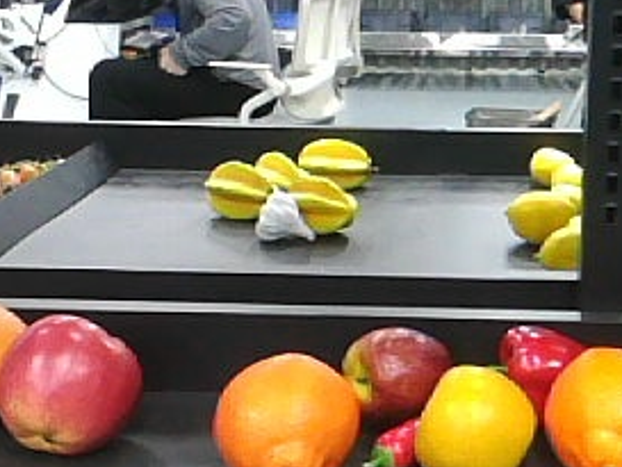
Prompt: If you measured straight from the red pepper seen at <534, 351> to the dark apple seen at <69, 383> with a ruler, what would you get?
Response: 323mm.

Prompt: Can you tell whether the dark apple seen at <69, 383> is broader than 140mm? (yes/no)
Response: No.

